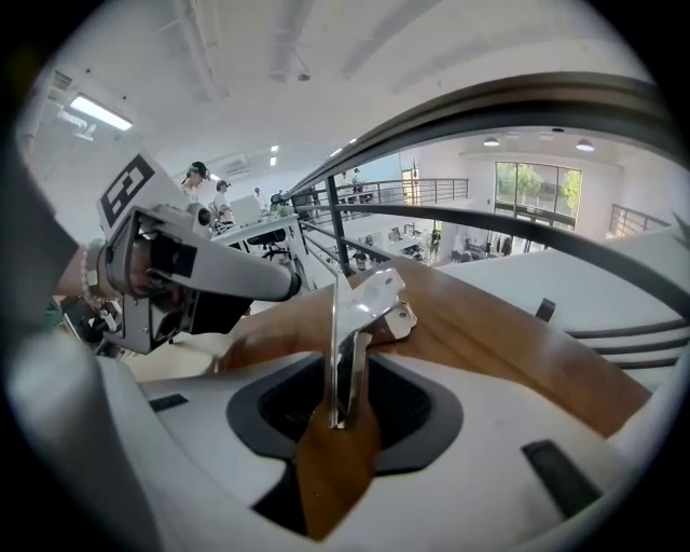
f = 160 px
deeper object, the surface at [291, 337] vs the surface at [459, 343]	the surface at [291, 337]
deeper object, the surface at [258, 334] vs the surface at [418, 268]	the surface at [418, 268]
deeper object, the surface at [443, 153] vs the surface at [289, 262]	the surface at [443, 153]
the surface at [220, 357] camera depth	140 mm
